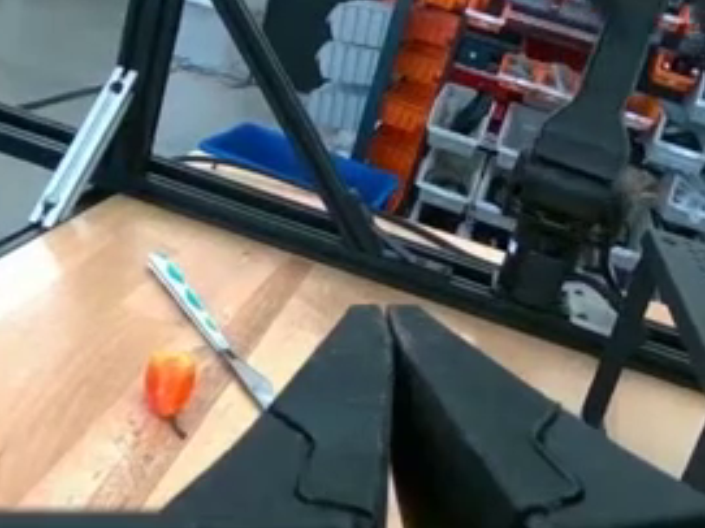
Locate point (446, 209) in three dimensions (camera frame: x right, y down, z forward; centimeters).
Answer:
(24.7, -15.1, 229.2)

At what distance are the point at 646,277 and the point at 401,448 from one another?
489 millimetres

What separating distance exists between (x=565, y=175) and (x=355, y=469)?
616 millimetres

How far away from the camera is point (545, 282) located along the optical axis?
0.69 m

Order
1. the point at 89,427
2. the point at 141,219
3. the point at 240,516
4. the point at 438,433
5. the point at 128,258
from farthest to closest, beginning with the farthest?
the point at 141,219
the point at 128,258
the point at 89,427
the point at 438,433
the point at 240,516

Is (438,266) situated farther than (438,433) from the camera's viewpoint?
Yes

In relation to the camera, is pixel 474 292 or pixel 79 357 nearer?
pixel 79 357

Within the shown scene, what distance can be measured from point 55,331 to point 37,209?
0.538 feet

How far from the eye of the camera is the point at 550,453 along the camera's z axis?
6.9 centimetres

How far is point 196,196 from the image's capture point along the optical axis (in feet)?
2.34

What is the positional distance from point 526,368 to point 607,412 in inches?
2.42

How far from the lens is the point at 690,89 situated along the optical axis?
2.12 metres

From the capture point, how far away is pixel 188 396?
1.556 feet

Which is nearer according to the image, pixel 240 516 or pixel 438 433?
pixel 240 516

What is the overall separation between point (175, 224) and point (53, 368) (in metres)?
0.24

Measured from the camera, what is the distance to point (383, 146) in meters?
2.70

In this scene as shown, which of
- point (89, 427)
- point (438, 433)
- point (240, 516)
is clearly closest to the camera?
point (240, 516)

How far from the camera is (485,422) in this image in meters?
0.07

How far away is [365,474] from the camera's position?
0.07 m

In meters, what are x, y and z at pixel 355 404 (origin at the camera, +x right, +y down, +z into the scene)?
(0.000, 0.012, 0.077)

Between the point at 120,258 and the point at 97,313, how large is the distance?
0.279 ft

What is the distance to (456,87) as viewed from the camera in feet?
7.68

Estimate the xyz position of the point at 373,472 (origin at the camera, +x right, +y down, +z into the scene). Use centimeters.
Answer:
(0.1, 1.6, 6.6)
